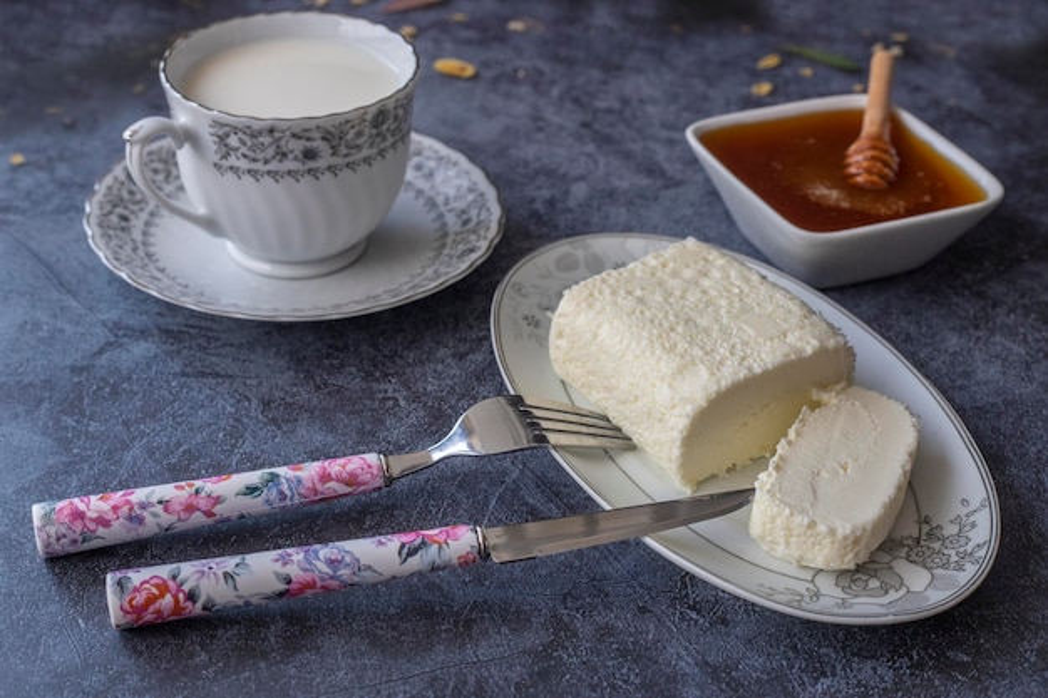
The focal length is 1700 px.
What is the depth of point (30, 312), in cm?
61.8
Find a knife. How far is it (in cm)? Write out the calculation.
Position in the image: (377, 559)
Endpoints: (111, 600), (749, 499)
Size in pixels = sqrt((749 - 111)^2 + (600 - 499)^2) = 646 px
Real size: about 18.8 cm
Depth = focal length * real size / size in pixels = 1700 * 18.8 / 646 = 49.5 cm
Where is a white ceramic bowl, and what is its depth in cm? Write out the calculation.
Position in the image: (846, 243)
Endpoints: (715, 186), (966, 230)
Size in pixels = sqrt((966 - 715)^2 + (230 - 186)^2) = 255 px
Real size: about 9.7 cm
Depth = focal length * real size / size in pixels = 1700 * 9.7 / 255 = 64.7 cm
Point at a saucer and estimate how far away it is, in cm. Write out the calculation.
Position in the image: (375, 282)
Endpoints: (97, 251), (499, 235)
Size in pixels = sqrt((499 - 97)^2 + (251 - 235)^2) = 402 px
Real size: about 15.2 cm
Depth = focal length * real size / size in pixels = 1700 * 15.2 / 402 = 64.3 cm
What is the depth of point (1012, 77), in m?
0.83
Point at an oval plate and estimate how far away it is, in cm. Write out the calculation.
Position in the image: (722, 544)
Endpoints: (496, 308), (978, 579)
Size in pixels = sqrt((978 - 496)^2 + (579 - 308)^2) = 553 px
Real size: about 17.4 cm
Depth = focal length * real size / size in pixels = 1700 * 17.4 / 553 = 53.5 cm
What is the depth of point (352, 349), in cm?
61.3
